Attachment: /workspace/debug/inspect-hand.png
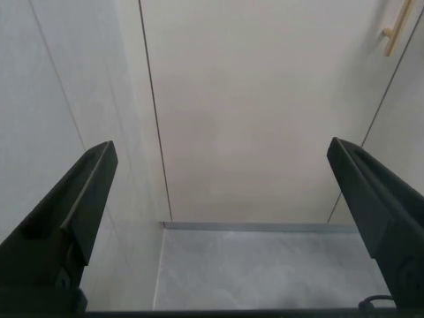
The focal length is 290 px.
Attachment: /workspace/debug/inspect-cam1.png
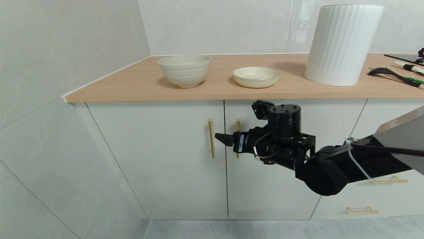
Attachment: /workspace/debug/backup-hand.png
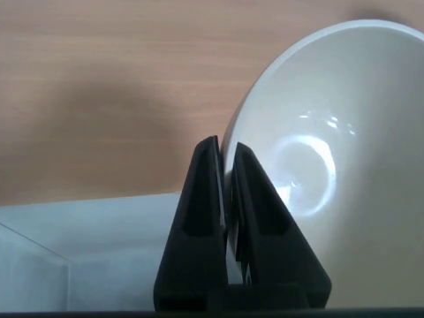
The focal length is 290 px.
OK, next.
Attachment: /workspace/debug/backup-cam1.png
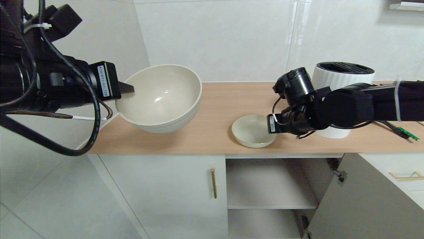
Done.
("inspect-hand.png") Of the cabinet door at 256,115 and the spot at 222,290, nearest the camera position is the cabinet door at 256,115.
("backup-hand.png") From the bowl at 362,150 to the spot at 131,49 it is 33 centimetres.
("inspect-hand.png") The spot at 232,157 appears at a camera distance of 67 centimetres.
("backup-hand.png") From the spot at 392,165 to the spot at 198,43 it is 32 centimetres.
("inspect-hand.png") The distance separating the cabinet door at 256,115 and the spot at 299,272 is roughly 44 centimetres.
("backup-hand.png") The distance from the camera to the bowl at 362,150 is 18 centimetres.
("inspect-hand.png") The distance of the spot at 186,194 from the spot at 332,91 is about 41 centimetres.
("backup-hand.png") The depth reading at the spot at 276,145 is 17 centimetres.
